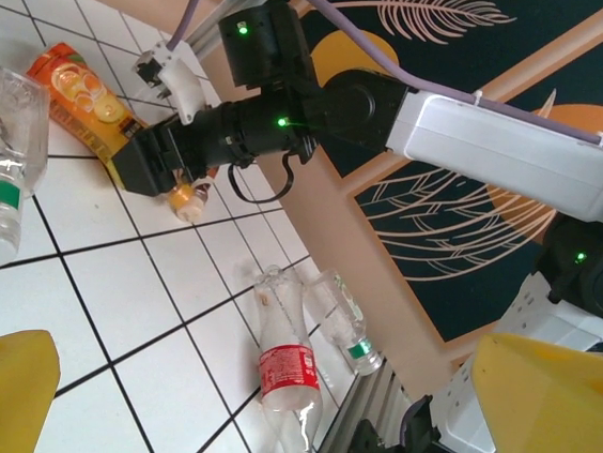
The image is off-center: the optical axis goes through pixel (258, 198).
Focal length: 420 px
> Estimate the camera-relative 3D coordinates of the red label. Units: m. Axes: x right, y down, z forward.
(0.031, 0.174, 0.441)
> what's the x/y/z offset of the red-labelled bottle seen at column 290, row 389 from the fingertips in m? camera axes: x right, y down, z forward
(0.030, 0.159, 0.333)
